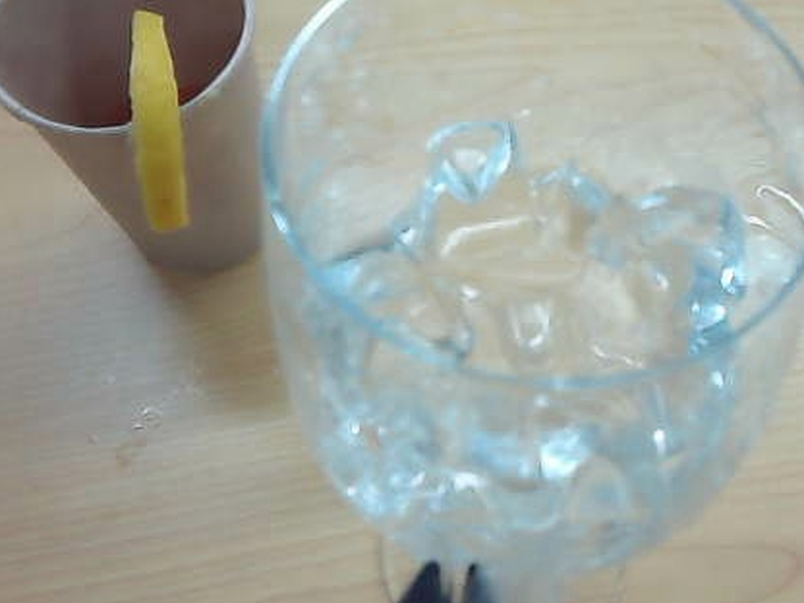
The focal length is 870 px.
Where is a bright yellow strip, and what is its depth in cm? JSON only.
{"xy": [155, 120], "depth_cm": 20.0}
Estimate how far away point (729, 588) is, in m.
0.265
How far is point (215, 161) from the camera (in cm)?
25.8
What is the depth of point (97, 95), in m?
0.294
